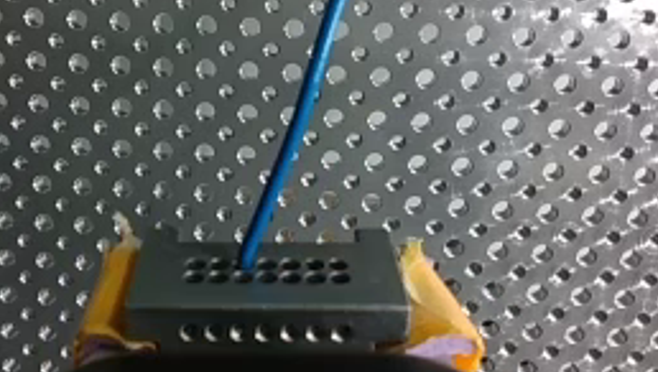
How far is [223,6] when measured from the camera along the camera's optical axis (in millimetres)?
339

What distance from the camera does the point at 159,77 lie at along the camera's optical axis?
0.35 m

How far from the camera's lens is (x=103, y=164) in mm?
363

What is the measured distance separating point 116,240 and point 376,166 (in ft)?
0.43

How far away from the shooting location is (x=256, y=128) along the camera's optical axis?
35.5cm

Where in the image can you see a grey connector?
(269, 271)

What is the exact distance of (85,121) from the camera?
0.35 m

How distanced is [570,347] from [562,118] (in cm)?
11.4

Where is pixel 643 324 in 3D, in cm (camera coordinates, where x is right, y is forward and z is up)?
(14.9, 38.5, -6.6)

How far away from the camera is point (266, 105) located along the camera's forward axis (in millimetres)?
352

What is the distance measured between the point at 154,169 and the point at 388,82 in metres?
0.12

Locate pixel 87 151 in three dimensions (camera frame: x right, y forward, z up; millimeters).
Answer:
(-116, 360, 16)

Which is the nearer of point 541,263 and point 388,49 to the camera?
point 388,49

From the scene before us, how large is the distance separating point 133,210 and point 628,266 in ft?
0.77

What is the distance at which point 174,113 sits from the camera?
0.35 metres

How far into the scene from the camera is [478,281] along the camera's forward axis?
1.239 ft

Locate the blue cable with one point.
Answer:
(312,75)

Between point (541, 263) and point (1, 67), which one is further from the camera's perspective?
point (541, 263)
